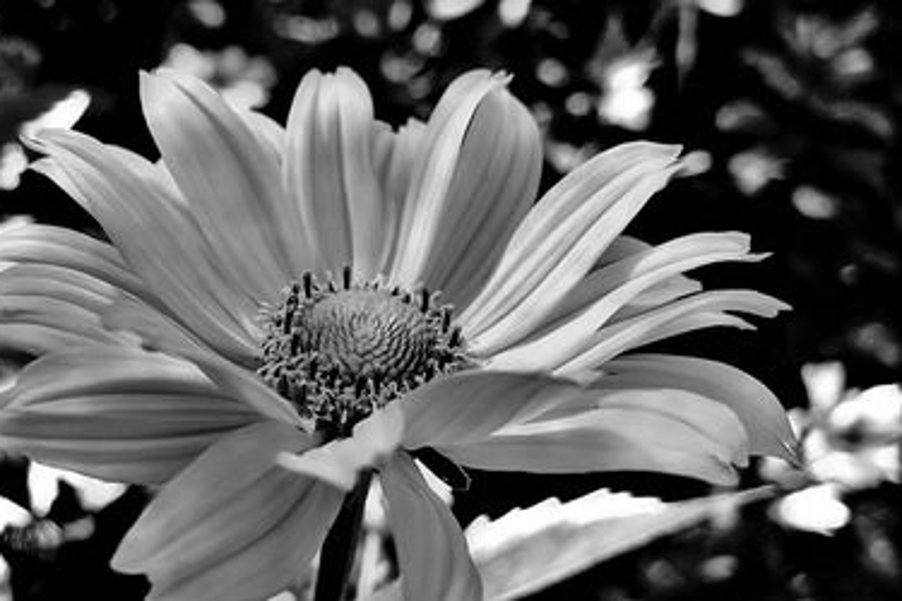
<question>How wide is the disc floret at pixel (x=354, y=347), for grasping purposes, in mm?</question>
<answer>I'd estimate 18 millimetres.</answer>
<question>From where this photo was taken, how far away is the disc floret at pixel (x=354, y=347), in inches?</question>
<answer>Depth: 8.3 inches.</answer>
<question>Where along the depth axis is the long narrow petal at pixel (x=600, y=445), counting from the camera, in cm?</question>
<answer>That's 16.1 centimetres.</answer>
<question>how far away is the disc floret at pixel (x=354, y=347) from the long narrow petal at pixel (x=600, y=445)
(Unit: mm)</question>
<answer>About 52 millimetres apart.</answer>
